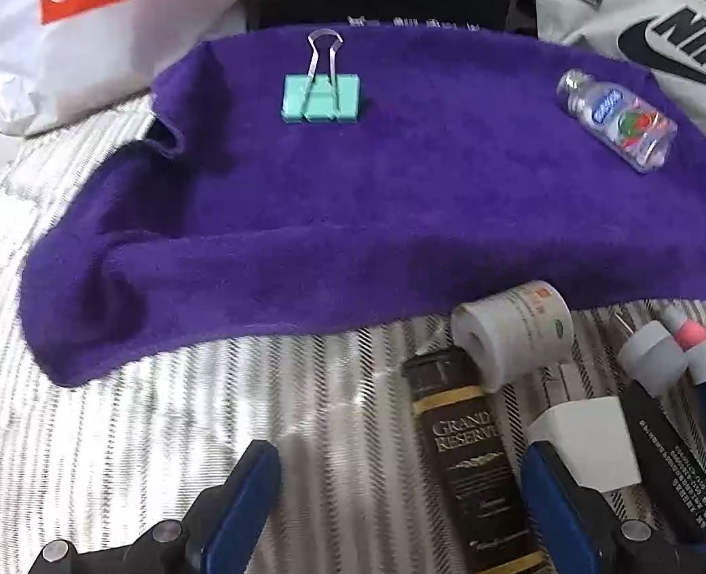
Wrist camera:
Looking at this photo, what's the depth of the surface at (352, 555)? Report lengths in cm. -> Estimated at 10.2 centimeters.
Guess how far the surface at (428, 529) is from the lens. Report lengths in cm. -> Roughly 10.6 centimeters.
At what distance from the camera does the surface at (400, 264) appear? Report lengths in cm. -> Its depth is about 12.7 centimeters.
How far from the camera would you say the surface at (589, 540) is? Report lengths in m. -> Its depth is about 0.060 meters.
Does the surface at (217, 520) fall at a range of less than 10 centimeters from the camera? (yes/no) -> Yes.
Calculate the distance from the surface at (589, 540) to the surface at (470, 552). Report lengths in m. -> Roughly 0.045 meters.
